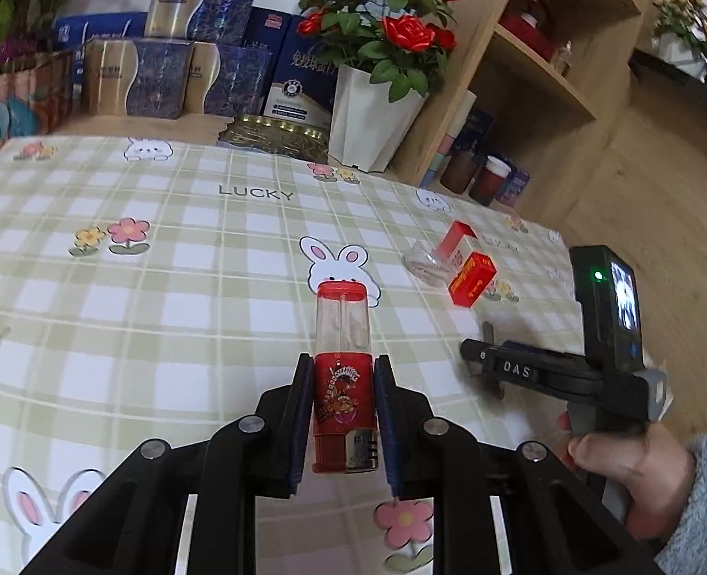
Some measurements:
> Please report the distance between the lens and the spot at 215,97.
Approx. 57.0 cm.
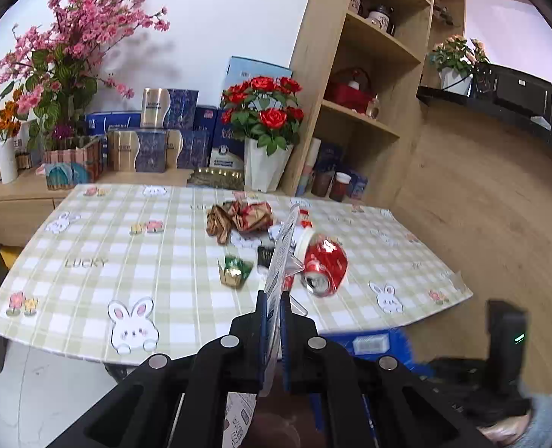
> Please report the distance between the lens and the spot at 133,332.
Approx. 24.6 cm.
